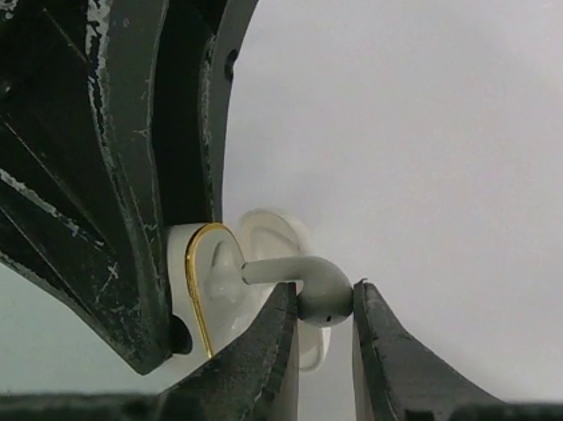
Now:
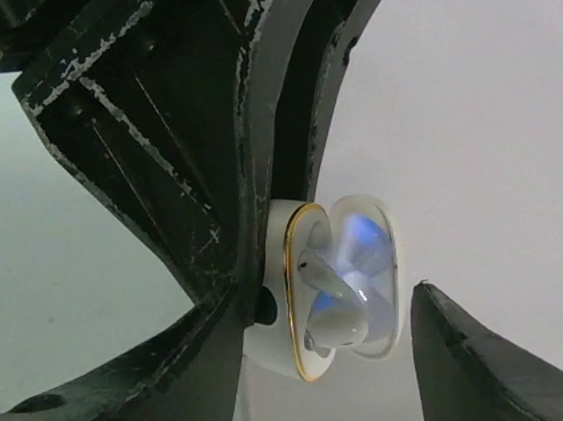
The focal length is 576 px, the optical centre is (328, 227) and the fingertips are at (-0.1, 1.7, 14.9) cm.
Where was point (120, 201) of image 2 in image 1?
[11, 251]
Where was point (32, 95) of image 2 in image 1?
out of view
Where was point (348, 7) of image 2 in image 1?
[216, 20]
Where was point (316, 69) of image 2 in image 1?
[196, 88]
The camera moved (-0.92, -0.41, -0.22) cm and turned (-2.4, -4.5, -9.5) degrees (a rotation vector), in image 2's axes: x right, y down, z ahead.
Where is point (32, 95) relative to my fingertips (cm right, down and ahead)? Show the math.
In image 1: out of view, so can't triangulate
Depth ≈ 13.8 cm
Right of the camera = (x − centre x) × depth / focal length = (32 − 328) × 13.8 / 576 = -7.1 cm
Down from the camera = (y − centre y) × depth / focal length = (95 − 227) × 13.8 / 576 = -3.2 cm
Offset = (right, down, depth) − fingertips = (-7.1, -3.2, 13.8) − (-0.1, 1.7, 14.9) = (-7.0, -4.9, -1.1) cm
Between the fingers? no
